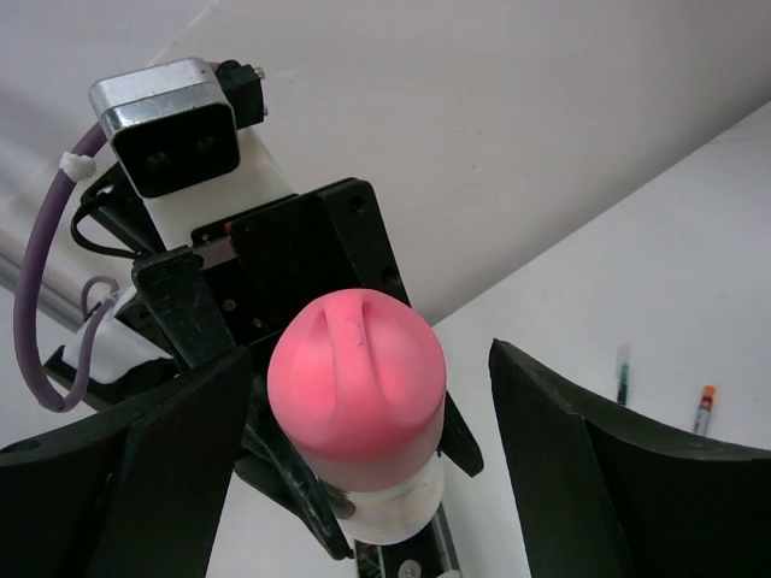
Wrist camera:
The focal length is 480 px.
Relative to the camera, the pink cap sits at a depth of 10.9 cm.
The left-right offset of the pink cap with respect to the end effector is 0.2 cm left.
